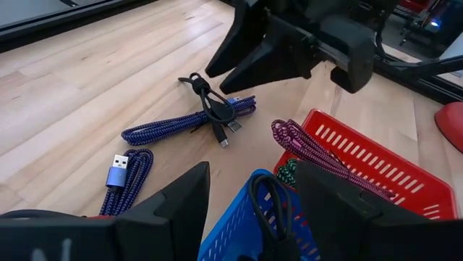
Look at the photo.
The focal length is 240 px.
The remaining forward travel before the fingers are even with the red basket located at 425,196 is 9.8 centimeters.
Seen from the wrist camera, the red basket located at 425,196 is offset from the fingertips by 17.8 centimeters right.
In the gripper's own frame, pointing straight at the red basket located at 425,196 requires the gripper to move down.
